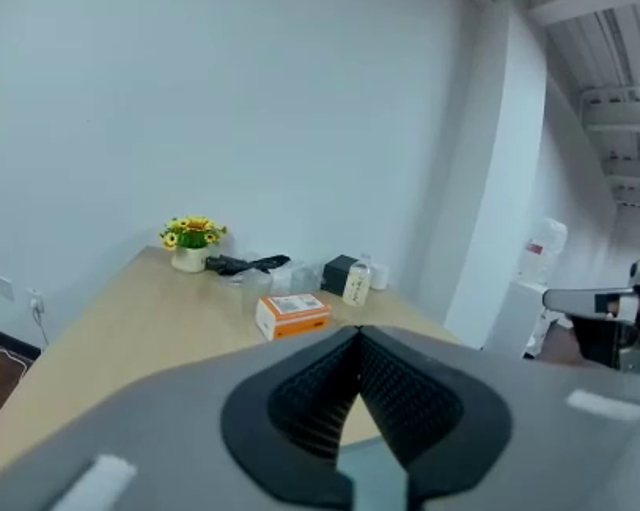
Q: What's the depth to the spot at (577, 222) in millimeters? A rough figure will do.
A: 1863 mm
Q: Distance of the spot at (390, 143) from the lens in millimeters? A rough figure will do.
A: 948 mm
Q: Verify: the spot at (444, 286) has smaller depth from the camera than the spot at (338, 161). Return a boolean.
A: False
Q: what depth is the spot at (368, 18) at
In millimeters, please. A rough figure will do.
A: 700 mm
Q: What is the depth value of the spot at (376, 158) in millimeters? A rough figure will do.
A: 954 mm
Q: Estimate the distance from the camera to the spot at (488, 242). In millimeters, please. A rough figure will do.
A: 1023 mm
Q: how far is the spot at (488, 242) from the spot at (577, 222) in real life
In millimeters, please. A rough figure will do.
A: 2423 mm
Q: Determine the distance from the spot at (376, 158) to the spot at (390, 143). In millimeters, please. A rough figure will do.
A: 101 mm
